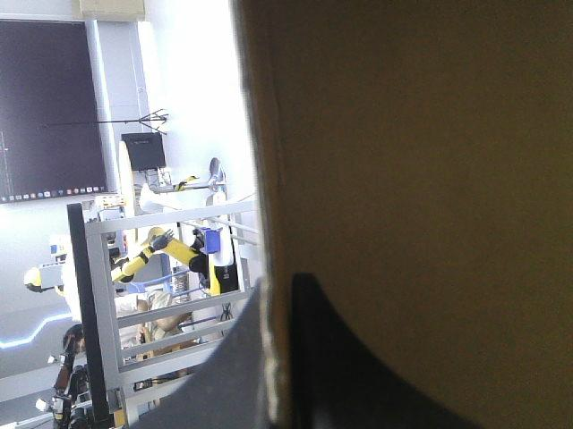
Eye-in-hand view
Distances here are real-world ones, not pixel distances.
Input: How long would a straight line from the point at column 94, row 271 to the point at column 41, row 113 be? Answer in a sentence.
Output: A string stretched from the point at column 94, row 271 to the point at column 41, row 113 would measure 4.13 m.
Input: Tell me the distance from the camera to the point at column 19, row 90. Answer in a sentence.
Output: The point at column 19, row 90 lies at roughly 4.82 m from the camera.
Input: How far into the scene is the point at column 128, row 12, counting from the camera? Answer in a sentence.
Output: The point at column 128, row 12 sits 5.36 m from the camera.
